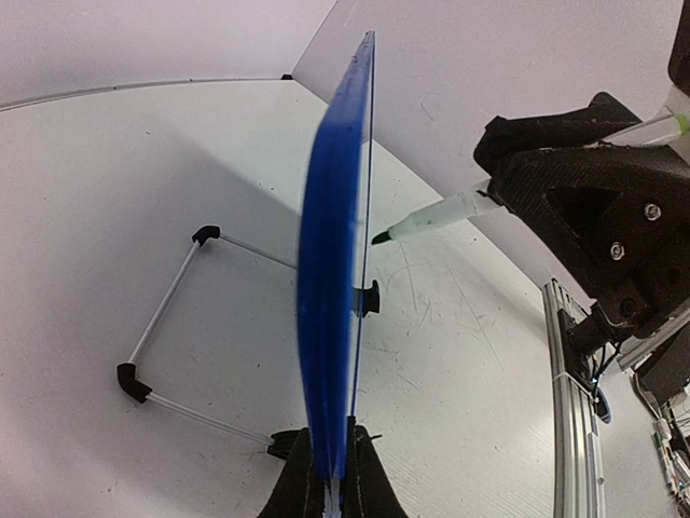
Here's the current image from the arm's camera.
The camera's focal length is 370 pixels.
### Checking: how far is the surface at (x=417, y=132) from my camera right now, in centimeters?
Approx. 71.6 centimeters

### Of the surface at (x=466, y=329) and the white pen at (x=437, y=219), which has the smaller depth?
The white pen at (x=437, y=219)

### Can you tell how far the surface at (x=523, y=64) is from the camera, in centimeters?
Approx. 57.8 centimeters

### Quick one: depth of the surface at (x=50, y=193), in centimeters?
Approx. 23.8 centimeters

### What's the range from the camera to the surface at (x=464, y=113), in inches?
Approx. 26.1 inches

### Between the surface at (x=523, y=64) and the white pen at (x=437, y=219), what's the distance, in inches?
Approx. 26.2 inches

